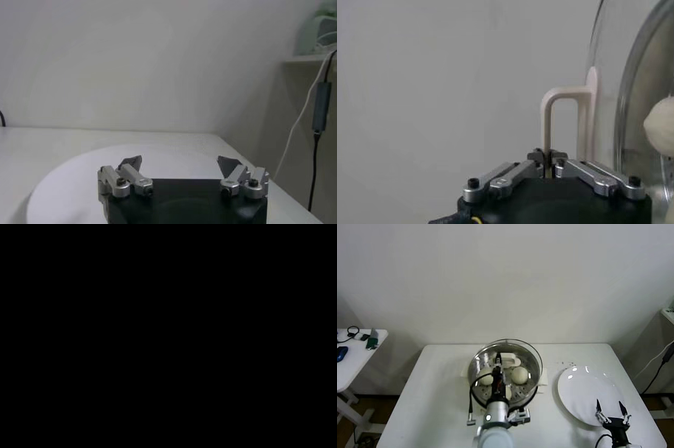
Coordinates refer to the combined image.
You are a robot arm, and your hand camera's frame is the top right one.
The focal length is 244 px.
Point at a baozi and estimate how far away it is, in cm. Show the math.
Pixel: (673, 126)
Edges: (672, 96), (672, 157)
Size in pixels = 157 - 96 = 61 px
Actual size ≈ 7.5 cm
Distance from the camera = focal length × actual size / size in pixels = 244 × 7.5 / 61 = 30.0 cm
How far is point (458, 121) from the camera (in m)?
0.583
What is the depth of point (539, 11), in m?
0.554
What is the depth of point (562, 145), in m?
0.585
